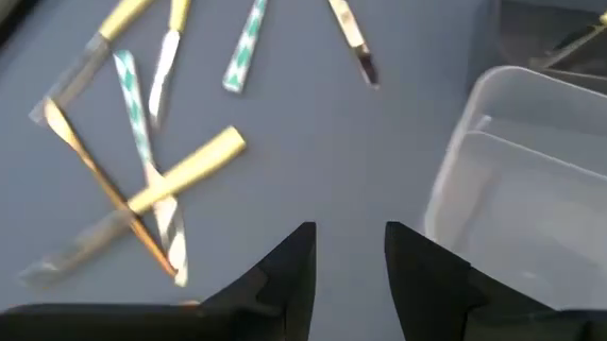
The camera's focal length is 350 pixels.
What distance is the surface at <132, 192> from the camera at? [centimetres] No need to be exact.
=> 31 cm
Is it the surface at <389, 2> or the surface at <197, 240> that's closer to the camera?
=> the surface at <197, 240>
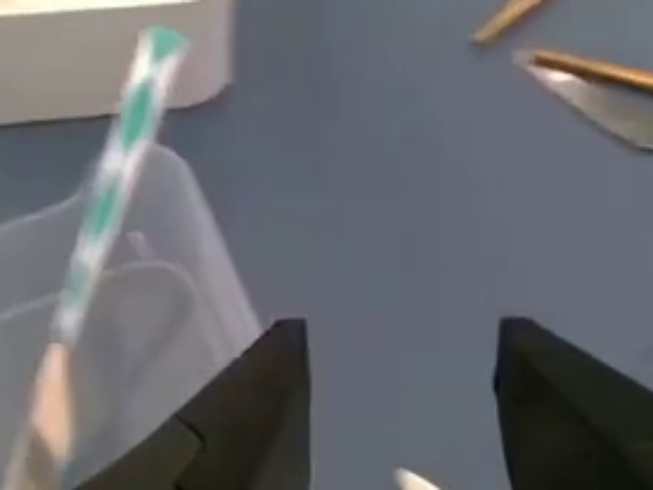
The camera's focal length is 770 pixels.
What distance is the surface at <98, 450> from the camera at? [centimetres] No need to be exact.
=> 32 cm
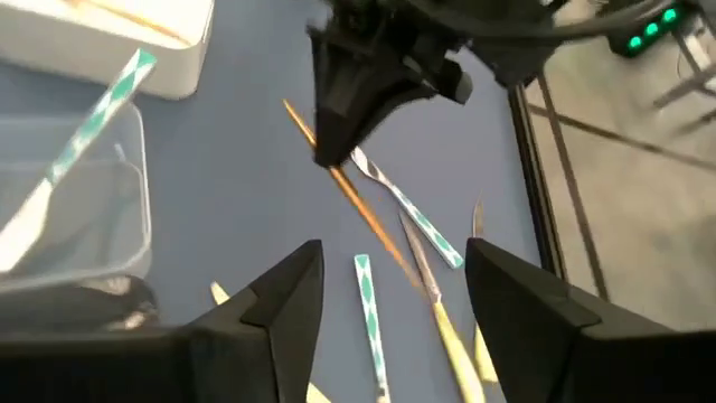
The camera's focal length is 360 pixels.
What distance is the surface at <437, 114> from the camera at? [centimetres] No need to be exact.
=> 53 cm
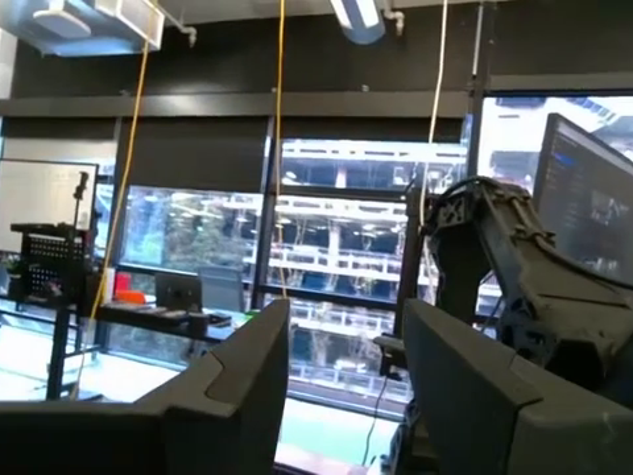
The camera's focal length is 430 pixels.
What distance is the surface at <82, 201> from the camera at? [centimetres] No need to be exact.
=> 221 cm
